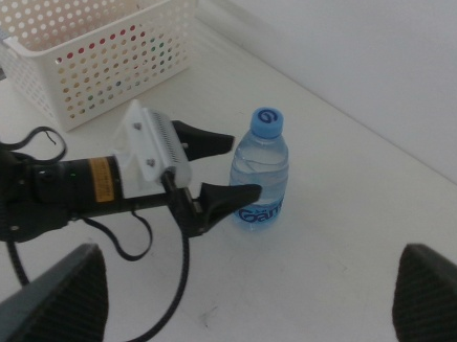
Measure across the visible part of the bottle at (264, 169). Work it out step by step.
True size ≈ 5.8 cm
Endpoints: (232, 169), (287, 169)
Size in the image = 287 − 232 = 55 px
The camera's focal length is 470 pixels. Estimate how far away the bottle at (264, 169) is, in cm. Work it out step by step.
Distance from the camera = focal length × true size / size in the image = 470 × 5.8 / 55 = 49.6 cm
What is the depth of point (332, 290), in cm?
51.7
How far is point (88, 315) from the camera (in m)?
0.106
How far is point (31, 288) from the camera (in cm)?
9.3
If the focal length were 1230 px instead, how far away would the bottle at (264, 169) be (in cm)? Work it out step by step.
Distance from the camera = focal length × true size / size in the image = 1230 × 5.8 / 55 = 129.7 cm
